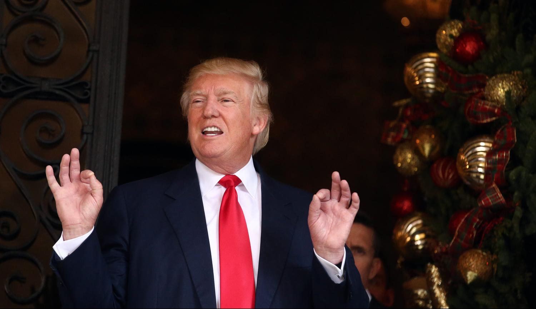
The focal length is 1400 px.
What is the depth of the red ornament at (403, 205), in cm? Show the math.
Edge pixels: (402, 191), (402, 216)
Physical size ≈ 13.3 cm
Size in pixels = 216 - 191 = 25 px
Distance = focal length · physical size / size in pixels = 1400 · 13.3 / 25 = 744.8 cm
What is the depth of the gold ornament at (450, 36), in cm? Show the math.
Edge pixels: (459, 20), (440, 52)
Physical size ≈ 18.2 cm
Size in pixels = √((459 - 440)² + (52 - 20)²) = 37 px
Distance = focal length · physical size / size in pixels = 1400 · 18.2 / 37 = 688.6 cm
